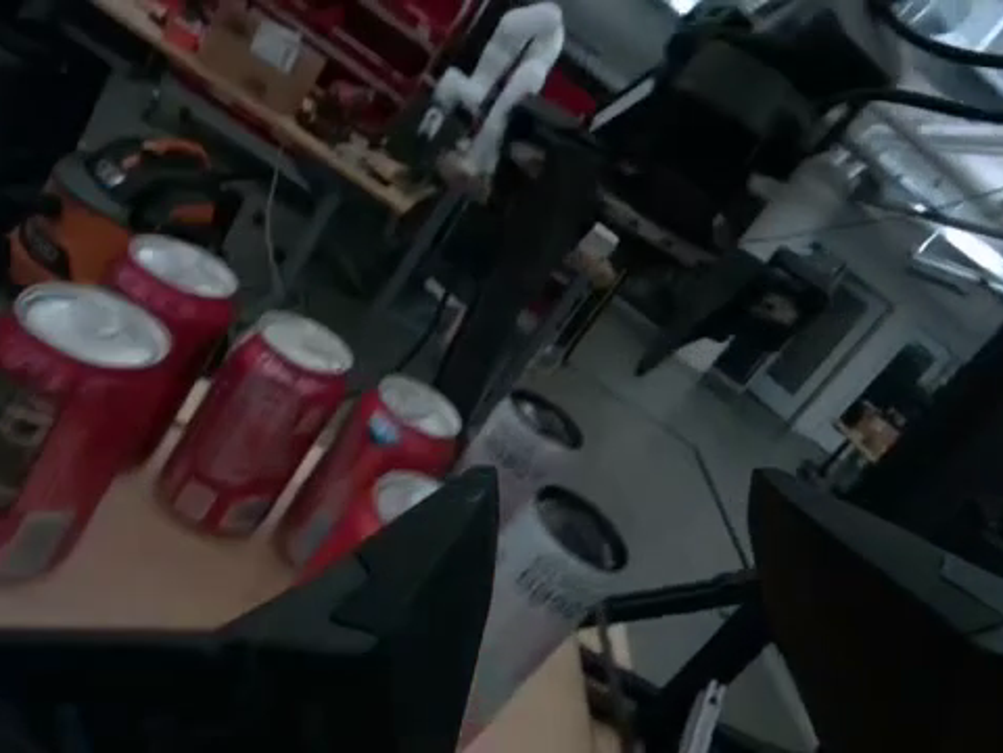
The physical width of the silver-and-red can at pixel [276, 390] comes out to 5.8 cm.
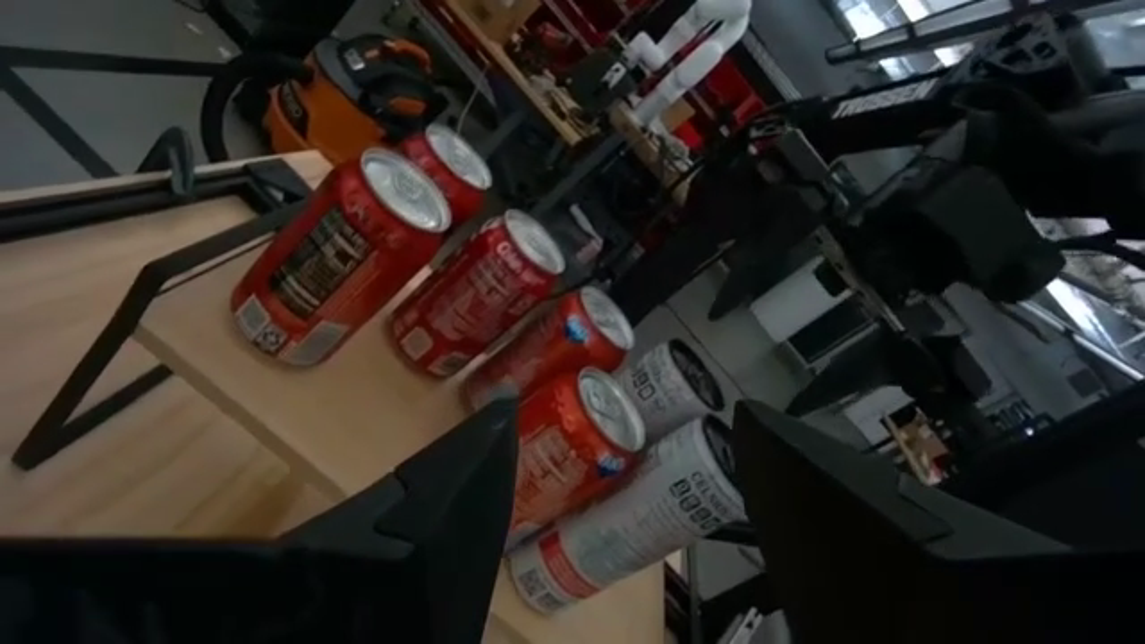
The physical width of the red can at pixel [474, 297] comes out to 5.9 cm.
